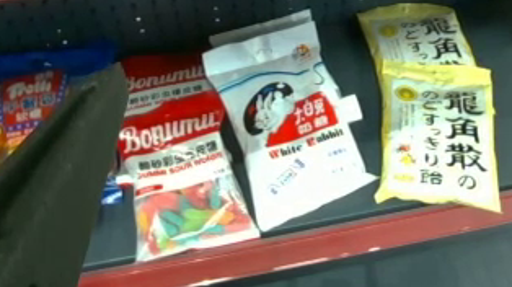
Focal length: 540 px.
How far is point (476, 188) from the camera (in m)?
0.575
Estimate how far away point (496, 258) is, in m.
0.952
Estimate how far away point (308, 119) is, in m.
0.601
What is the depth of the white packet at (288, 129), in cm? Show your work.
Real span ≈ 20.7 cm
Edges: (253, 39), (318, 206)
Span in the image = √((318 − 253)² + (206 − 39)²) = 179 px
Distance from the camera = focal length × real span / span in the image = 540 × 20.7 / 179 = 62.4 cm
